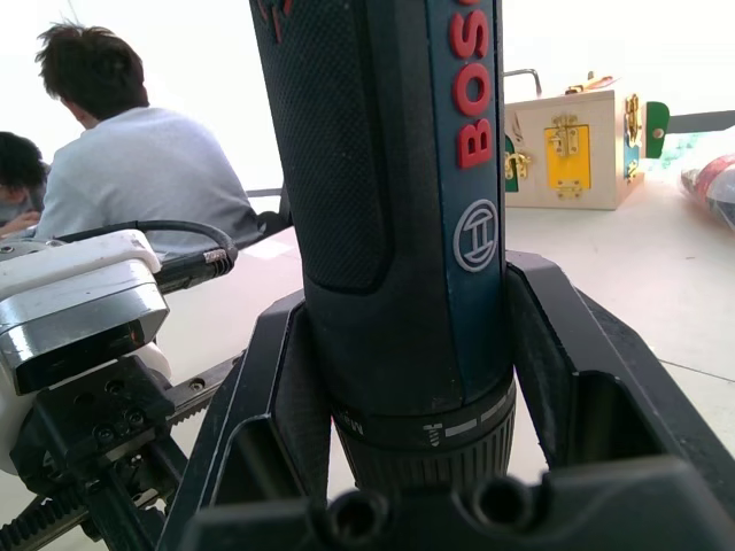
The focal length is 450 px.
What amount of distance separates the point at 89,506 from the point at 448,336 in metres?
0.12

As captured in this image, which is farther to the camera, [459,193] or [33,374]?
[33,374]

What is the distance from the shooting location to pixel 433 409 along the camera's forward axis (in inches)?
3.06

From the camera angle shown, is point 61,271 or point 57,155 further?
point 57,155

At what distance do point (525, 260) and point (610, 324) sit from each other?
0.072 ft

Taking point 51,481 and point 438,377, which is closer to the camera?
point 438,377

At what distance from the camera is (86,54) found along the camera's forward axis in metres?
0.91

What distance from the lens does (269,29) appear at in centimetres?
6.2

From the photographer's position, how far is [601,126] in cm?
47.8

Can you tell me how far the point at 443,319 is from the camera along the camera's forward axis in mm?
71

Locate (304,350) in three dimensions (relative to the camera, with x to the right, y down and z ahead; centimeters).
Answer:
(-1.1, 1.4, 8.1)

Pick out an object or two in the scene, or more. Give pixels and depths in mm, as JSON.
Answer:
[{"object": "electric screwdriver", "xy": [389, 207], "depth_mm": 63}]

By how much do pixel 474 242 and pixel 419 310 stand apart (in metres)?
0.01

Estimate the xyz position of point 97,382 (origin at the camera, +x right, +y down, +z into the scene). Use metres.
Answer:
(-0.082, 0.033, 0.134)

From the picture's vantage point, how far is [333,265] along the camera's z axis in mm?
71

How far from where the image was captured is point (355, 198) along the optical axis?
64mm

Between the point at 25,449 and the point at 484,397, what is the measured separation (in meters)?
0.14

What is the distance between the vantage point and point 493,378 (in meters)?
0.08
